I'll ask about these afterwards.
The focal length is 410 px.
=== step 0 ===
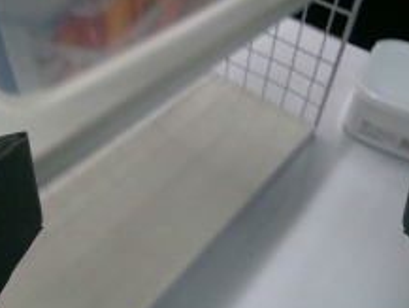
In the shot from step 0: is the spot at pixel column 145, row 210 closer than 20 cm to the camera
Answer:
no
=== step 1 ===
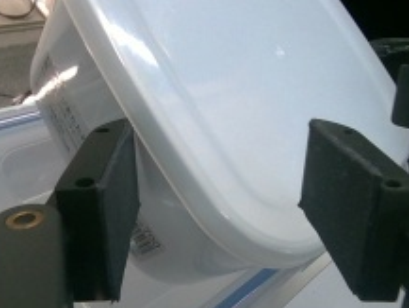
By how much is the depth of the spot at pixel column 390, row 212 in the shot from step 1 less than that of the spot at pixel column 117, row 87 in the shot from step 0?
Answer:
8.8 cm
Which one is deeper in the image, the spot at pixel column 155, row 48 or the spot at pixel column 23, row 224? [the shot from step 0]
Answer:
the spot at pixel column 155, row 48
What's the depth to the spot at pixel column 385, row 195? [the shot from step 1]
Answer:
7.6 cm
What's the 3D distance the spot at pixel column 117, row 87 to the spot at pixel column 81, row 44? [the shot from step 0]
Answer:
2.1 cm
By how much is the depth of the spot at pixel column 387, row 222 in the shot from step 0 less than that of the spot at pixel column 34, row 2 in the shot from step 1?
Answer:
143.5 cm
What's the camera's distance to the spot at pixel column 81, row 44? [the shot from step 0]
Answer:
15.6 cm
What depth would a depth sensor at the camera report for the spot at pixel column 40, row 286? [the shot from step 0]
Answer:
29.6 cm
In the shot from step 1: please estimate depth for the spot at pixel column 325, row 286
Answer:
52.5 cm
